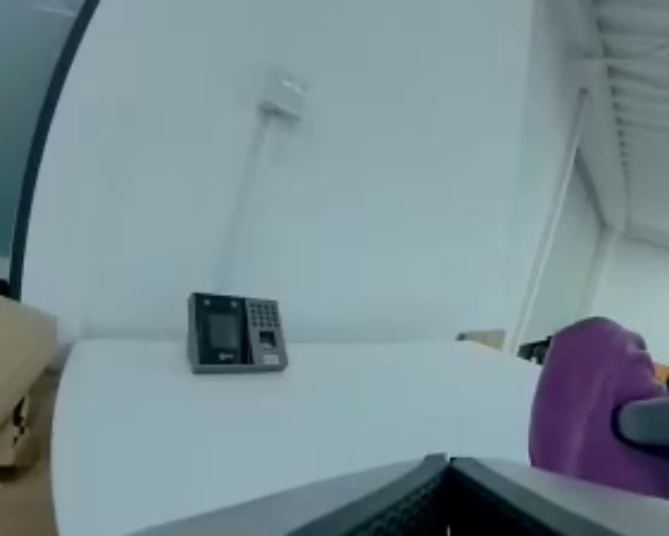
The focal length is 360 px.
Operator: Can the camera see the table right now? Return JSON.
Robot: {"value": true}
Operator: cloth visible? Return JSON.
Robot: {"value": true}
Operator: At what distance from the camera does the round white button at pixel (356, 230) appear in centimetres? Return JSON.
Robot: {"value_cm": null}
